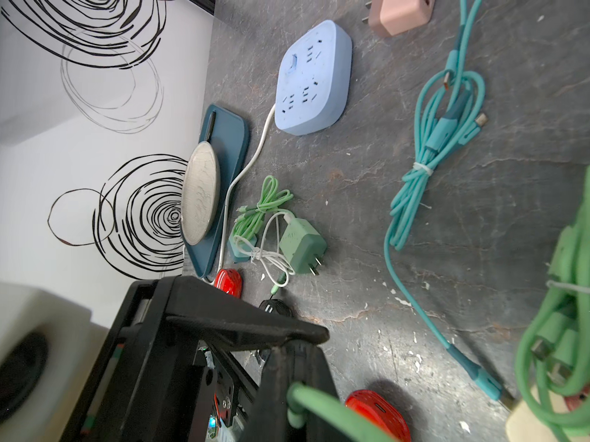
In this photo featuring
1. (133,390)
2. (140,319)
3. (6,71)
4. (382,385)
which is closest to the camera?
(133,390)

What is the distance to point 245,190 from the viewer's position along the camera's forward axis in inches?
16.41

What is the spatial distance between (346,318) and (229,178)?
31.9cm

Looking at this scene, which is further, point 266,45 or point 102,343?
point 266,45

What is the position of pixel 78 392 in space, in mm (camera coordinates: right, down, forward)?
(-89, 65, 102)

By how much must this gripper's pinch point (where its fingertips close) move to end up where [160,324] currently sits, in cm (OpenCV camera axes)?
(-6.3, -0.6, 1.8)

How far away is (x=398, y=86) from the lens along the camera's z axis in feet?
0.716

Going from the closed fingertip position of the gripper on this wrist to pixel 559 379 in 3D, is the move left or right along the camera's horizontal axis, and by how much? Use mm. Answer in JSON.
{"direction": "right", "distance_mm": 114}

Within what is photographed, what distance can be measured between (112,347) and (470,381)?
0.208 m

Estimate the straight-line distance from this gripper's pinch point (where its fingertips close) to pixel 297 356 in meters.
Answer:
0.002

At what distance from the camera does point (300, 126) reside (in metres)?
0.281

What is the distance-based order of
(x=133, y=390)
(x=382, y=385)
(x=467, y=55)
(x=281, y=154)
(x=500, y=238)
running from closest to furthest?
1. (x=133, y=390)
2. (x=500, y=238)
3. (x=467, y=55)
4. (x=382, y=385)
5. (x=281, y=154)

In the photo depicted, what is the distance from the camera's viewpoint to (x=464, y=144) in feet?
0.560

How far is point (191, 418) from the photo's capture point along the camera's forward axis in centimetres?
13.2

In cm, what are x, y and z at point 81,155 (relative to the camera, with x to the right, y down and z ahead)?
(-47.2, -13.5, 54.9)

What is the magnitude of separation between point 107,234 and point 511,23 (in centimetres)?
74.5

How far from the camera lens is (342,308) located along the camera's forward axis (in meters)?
0.244

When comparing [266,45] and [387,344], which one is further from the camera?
[266,45]

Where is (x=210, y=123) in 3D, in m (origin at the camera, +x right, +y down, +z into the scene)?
(-0.187, -0.202, 0.547)

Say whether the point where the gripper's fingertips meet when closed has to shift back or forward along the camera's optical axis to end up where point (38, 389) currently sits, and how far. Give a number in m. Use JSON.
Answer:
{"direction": "back", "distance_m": 0.038}

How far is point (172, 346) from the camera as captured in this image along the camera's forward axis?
121 millimetres

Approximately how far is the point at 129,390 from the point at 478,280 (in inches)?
7.83

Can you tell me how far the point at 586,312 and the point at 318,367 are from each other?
0.111 m

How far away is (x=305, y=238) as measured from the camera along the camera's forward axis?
256mm

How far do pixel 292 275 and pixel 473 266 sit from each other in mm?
192

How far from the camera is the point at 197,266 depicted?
52.8cm

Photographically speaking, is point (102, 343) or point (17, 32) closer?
point (102, 343)
